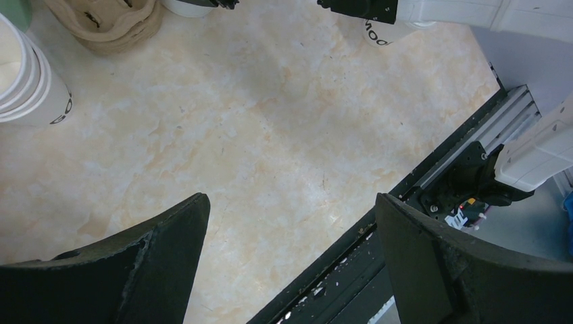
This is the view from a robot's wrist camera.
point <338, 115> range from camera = 50.5 cm.
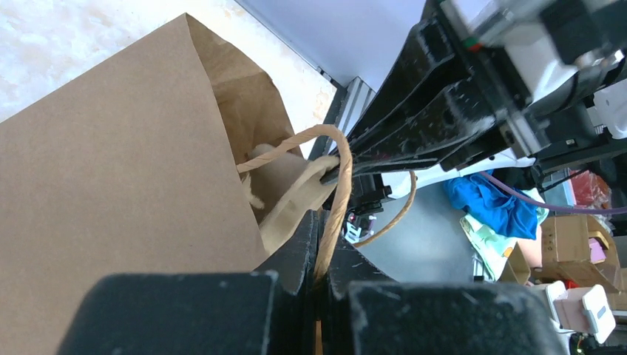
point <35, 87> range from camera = 38.9 cm.
